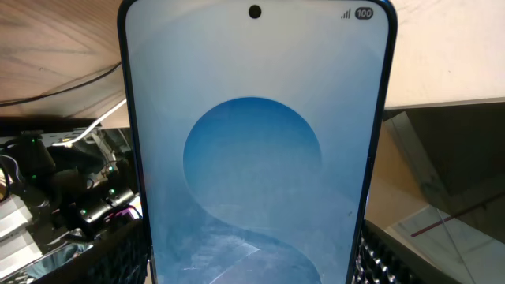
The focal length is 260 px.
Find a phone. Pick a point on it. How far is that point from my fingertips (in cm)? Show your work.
Where the fingertips would meet: pixel (251, 233), depth ≈ 9.5 cm
Phone: pixel (256, 75), depth ≈ 7.3 cm
Forward = object depth - fingertip depth = 7.3 - 9.5 = -2.2 cm
Right of the fingertips ≈ 0.2 cm
Down from the fingertips ≈ -5.3 cm
Straight-line distance = √(forward² + right² + down²) = √((-2.2)² + 0.2² + (-5.3)²) = 5.7 cm
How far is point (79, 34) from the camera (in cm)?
30.3
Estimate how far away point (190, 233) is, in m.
0.09
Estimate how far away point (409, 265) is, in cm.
6.3
